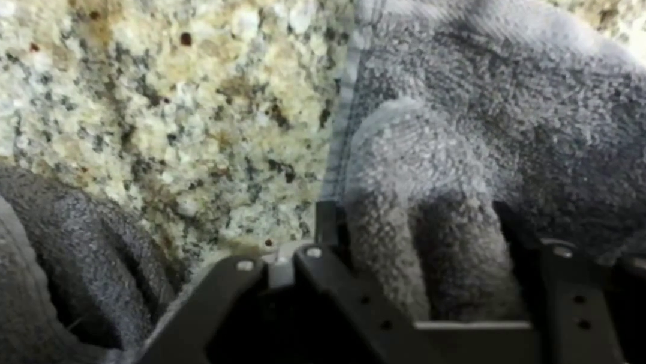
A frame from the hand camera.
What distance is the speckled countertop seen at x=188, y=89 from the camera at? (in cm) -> 17.1
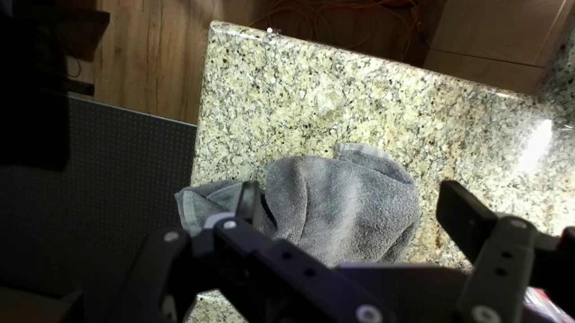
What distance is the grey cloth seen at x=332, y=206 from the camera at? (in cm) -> 56.1
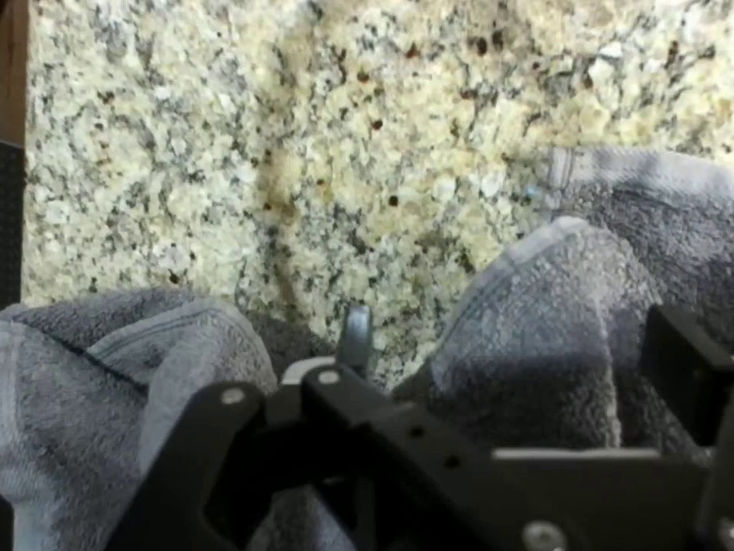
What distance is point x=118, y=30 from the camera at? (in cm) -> 25.0
